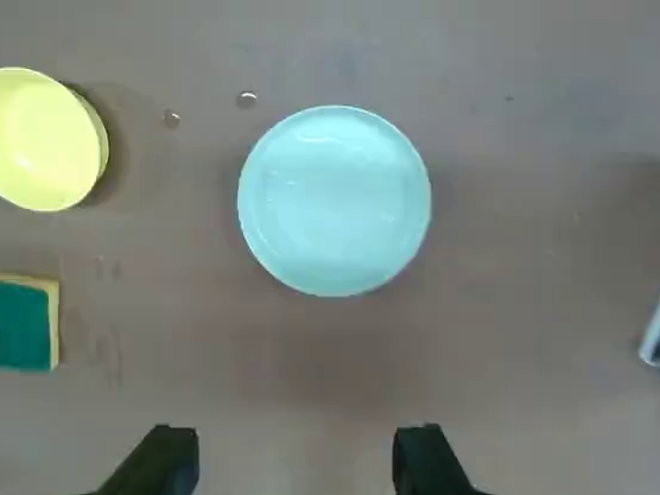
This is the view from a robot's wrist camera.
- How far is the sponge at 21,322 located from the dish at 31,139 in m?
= 0.196
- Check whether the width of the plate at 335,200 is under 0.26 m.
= yes
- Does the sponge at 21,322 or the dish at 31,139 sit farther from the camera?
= sponge
